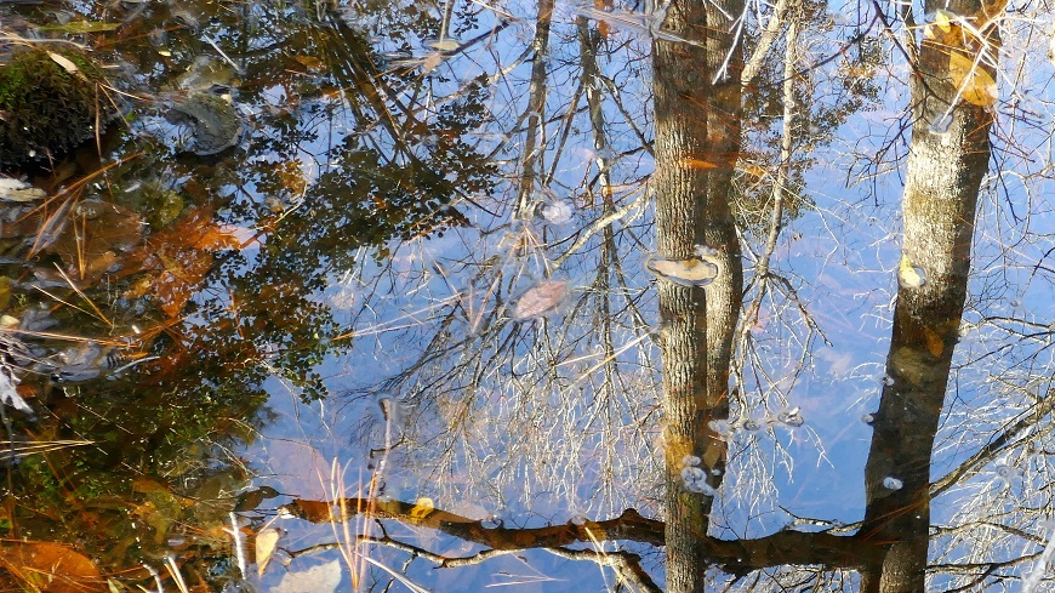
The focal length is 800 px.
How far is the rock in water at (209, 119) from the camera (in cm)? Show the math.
Opposite edges: (190, 92), (220, 153)
Physical size ≈ 25.7 cm
Size in pixels = sqrt((220 - 190)^2 + (153 - 92)^2) = 68 px
Depth = focal length * physical size / size in pixels = 800 * 25.7 / 68 = 302.4 cm
